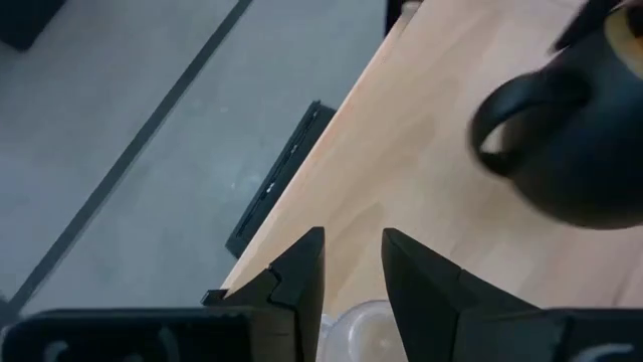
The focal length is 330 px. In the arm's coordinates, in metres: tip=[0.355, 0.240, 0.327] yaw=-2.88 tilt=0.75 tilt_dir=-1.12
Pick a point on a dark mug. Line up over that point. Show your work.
Dark mug: pixel (566, 109)
Going straight down, the gripper lands at: (373, 284)
Gap right in the image ≈ 0.104 m
Gap up in the image ≈ 0.072 m
Image right, in the arm's axes = (cos(yaw), sin(yaw)) = (cos(-2.88), sin(-2.88)) = (-0.966, -0.259)
Image up, in the arm's axes = (-sin(yaw), cos(yaw)) = (0.259, -0.966)
Move = gap right × image right + gap up × image up = 0.104 × (-0.966, -0.259) + 0.072 × (0.259, -0.966) = (-0.082, -0.096) m
New position = tip + move = (0.355, 0.240) + (-0.082, -0.096) = (0.273, 0.144) m
Distance to move = √((-0.082)² + (-0.096)²) = 0.126 m
Lined up before the move (within 0.02 m)? 0.126 ≥ 0.02, so no
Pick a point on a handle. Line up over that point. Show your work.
Handle: pixel (550, 86)
Going straight down, the gripper lands at: (373, 284)
Gap right in the image ≈ 0.092 m
Gap up in the image ≈ 0.077 m
Image right, in the arm's axes = (cos(yaw), sin(yaw)) = (cos(-2.88), sin(-2.88)) = (-0.966, -0.259)
Image up, in the arm's axes = (-sin(yaw), cos(yaw)) = (0.259, -0.966)
Move = gap right × image right + gap up × image up = 0.092 × (-0.966, -0.259) + 0.077 × (0.259, -0.966) = (-0.069, -0.098) m
New position = tip + move = (0.355, 0.240) + (-0.069, -0.098) = (0.286, 0.142) m
Distance to move = √((-0.069)² + (-0.098)²) = 0.120 m
Lined up before the move (within 0.02 m)? 0.120 ≥ 0.02, so no
